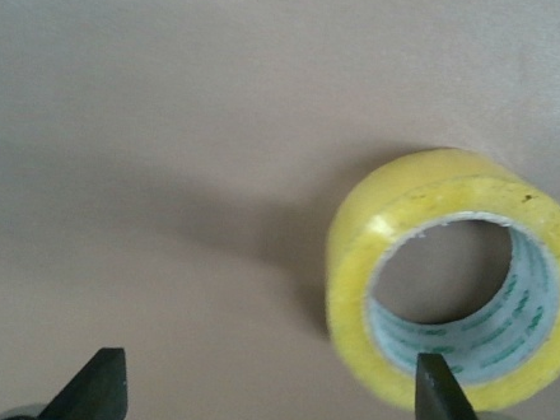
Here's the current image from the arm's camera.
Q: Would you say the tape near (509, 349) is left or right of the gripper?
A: right
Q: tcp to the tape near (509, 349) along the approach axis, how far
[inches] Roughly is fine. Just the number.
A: 2
